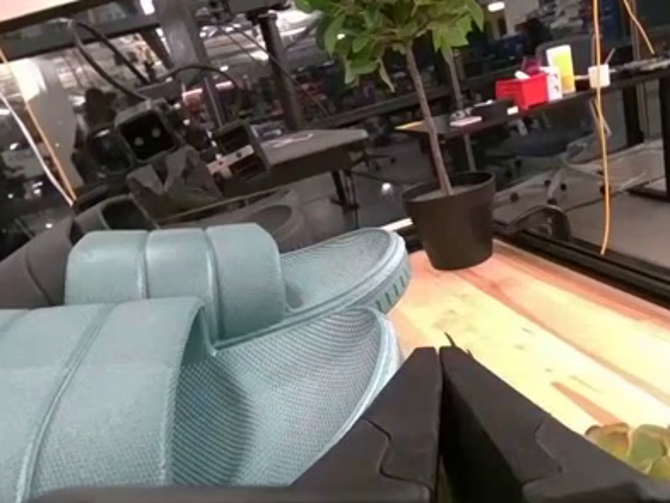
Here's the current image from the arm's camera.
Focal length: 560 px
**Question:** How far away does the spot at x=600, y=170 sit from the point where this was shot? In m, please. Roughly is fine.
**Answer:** approximately 3.87 meters

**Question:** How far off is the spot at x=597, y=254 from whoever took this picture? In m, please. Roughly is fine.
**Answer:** approximately 0.57 meters

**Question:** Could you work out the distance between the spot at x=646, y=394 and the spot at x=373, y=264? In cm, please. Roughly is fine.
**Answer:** approximately 26 centimeters

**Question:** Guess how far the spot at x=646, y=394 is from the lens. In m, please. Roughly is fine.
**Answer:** approximately 0.36 meters

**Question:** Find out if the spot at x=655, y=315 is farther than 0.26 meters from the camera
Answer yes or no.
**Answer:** yes

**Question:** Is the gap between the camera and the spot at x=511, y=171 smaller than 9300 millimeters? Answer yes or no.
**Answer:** yes

